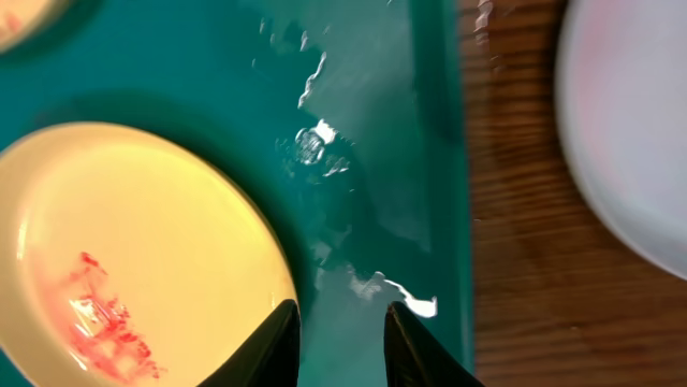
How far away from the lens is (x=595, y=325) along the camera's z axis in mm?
166

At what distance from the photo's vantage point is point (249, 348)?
0.066 meters

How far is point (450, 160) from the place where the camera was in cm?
15.4

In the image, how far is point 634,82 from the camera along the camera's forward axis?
0.448 feet

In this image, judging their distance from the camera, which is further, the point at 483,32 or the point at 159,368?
the point at 159,368

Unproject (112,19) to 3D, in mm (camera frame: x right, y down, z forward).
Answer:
(-108, -81, 163)

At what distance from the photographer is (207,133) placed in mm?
170

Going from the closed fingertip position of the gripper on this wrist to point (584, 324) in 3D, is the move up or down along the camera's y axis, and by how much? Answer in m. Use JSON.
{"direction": "down", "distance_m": 0.029}

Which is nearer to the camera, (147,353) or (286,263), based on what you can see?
(286,263)

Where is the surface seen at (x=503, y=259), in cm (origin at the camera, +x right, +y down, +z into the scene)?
(7.8, 3.2, 16.5)

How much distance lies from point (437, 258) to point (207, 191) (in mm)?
118

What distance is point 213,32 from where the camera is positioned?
0.157 m

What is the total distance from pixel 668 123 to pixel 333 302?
166mm

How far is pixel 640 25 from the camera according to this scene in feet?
0.432

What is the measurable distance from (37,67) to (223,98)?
101 millimetres

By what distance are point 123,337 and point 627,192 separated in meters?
0.274

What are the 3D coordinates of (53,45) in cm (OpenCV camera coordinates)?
(-14.2, -7.2, 17.0)

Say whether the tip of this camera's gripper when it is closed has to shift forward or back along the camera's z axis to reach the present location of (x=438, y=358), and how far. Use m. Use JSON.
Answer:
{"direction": "back", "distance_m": 0.032}

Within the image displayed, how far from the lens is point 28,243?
20.1cm

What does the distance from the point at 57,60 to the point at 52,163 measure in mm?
54

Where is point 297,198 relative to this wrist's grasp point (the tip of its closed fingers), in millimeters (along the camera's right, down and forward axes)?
(-21, -32, 76)

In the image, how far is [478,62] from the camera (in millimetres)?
146

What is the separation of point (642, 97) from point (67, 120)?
10.50 inches

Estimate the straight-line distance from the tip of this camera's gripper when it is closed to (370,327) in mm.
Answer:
97

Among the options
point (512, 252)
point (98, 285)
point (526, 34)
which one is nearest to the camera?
point (526, 34)

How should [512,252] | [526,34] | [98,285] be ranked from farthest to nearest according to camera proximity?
[98,285]
[512,252]
[526,34]
